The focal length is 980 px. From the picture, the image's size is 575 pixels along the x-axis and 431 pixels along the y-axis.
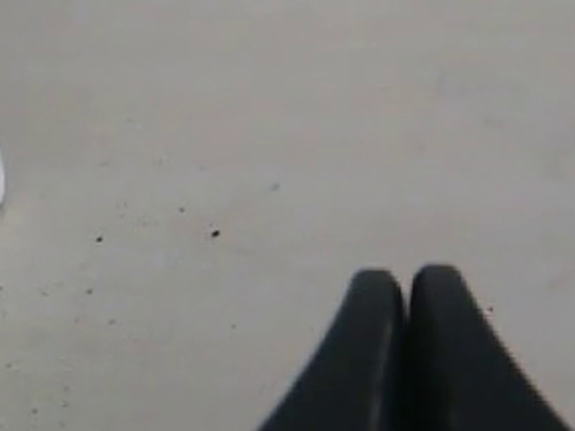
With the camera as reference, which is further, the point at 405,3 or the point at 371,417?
the point at 405,3

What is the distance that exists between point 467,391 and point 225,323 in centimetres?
27.1

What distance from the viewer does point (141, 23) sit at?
0.522 metres

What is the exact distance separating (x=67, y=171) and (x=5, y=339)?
0.090 metres

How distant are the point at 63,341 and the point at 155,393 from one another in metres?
0.046

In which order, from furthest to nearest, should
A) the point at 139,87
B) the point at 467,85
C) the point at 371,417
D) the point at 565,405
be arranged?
1. the point at 139,87
2. the point at 467,85
3. the point at 565,405
4. the point at 371,417

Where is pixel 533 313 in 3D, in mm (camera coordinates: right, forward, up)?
(82, 329, -33)

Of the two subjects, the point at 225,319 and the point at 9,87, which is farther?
the point at 9,87

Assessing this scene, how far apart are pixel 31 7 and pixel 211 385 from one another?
30.0 centimetres

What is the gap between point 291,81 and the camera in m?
0.457

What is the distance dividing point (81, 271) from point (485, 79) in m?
0.185

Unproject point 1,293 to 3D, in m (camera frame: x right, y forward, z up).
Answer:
(-0.105, 0.393, -0.027)

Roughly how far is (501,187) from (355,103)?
88mm

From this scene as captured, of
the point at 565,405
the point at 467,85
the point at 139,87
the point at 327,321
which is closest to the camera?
the point at 565,405

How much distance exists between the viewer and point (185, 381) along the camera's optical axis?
0.342 meters

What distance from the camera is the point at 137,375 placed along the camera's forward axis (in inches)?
13.73

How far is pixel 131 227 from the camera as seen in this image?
0.404 meters

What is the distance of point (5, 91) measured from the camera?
0.497 m

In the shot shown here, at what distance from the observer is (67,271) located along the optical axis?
1.289 ft

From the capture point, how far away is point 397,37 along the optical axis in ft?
1.531

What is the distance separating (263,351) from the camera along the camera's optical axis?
1.128 ft

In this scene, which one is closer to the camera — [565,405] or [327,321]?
[565,405]

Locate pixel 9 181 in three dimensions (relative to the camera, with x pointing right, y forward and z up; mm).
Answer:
(-118, 443, 16)
